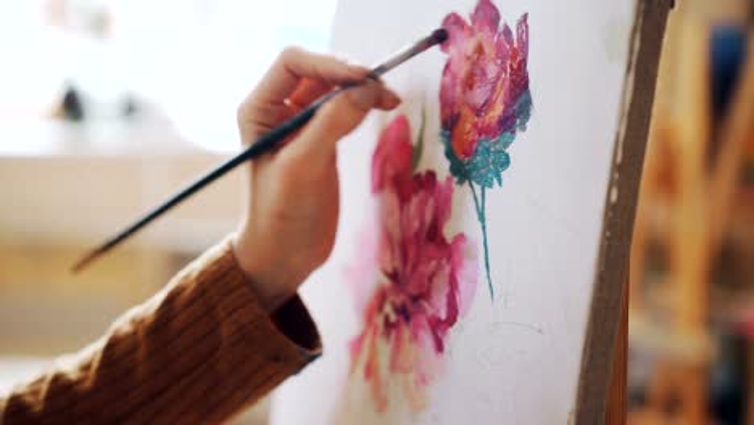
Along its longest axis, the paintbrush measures 8 in.
